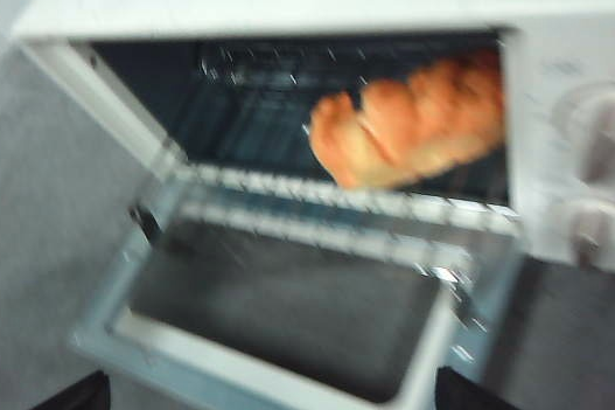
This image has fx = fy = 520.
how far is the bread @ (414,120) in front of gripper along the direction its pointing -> Roughly 6.8 inches
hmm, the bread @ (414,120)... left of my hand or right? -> Right
